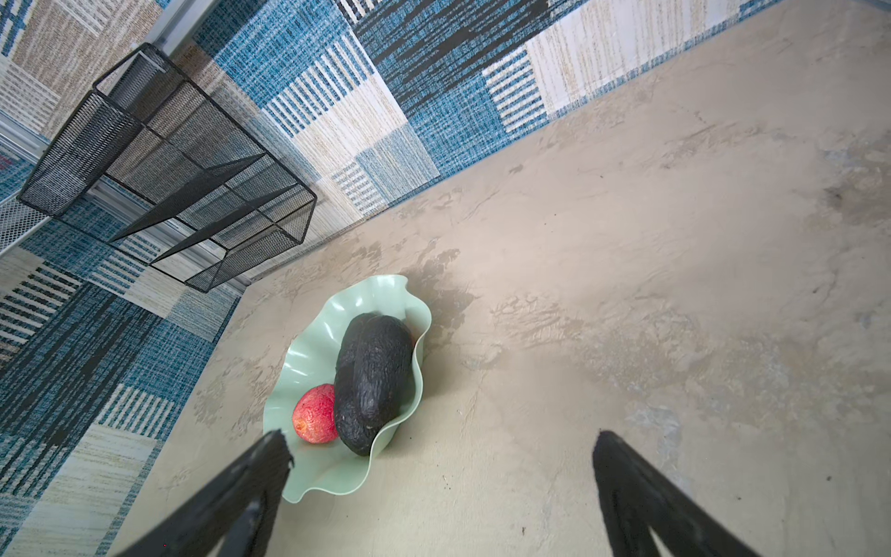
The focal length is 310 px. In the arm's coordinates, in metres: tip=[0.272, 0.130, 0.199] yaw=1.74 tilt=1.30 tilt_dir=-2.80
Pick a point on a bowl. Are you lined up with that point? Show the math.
Bowl: pixel (329, 469)
Where the gripper would land, going straight down: (585, 536)
Gap right in the picture ~ -0.213 m
Gap up in the picture ~ 0.060 m
Picture right, in the arm's axes = (cos(yaw), sin(yaw)) = (cos(1.74), sin(1.74)) = (-0.168, 0.986)
Picture up, in the arm's axes = (-sin(yaw), cos(yaw)) = (-0.986, -0.168)
Move = gap right * picture right + gap up * picture up = -0.213 * (-0.168, 0.986) + 0.060 * (-0.986, -0.168) = (-0.023, -0.220) m
New position = tip + move = (0.272, 0.130) + (-0.023, -0.220) = (0.249, -0.090) m
Distance to move = sqrt((-0.023)**2 + (-0.220)**2) = 0.221 m
Lined up (within 0.02 m)? 0.221 >= 0.02, so no
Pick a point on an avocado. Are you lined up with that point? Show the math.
Avocado: pixel (372, 378)
Where the gripper would land, going straight down: (585, 536)
Gap right in the picture ~ -0.132 m
Gap up in the picture ~ 0.108 m
Picture right, in the arm's axes = (cos(yaw), sin(yaw)) = (cos(1.74), sin(1.74)) = (-0.168, 0.986)
Picture up, in the arm's axes = (-sin(yaw), cos(yaw)) = (-0.986, -0.168)
Move = gap right * picture right + gap up * picture up = -0.132 * (-0.168, 0.986) + 0.108 * (-0.986, -0.168) = (-0.084, -0.148) m
New position = tip + move = (0.272, 0.130) + (-0.084, -0.148) = (0.188, -0.018) m
Distance to move = sqrt((-0.084)**2 + (-0.148)**2) = 0.170 m
Lined up (within 0.02 m)? 0.170 >= 0.02, so no
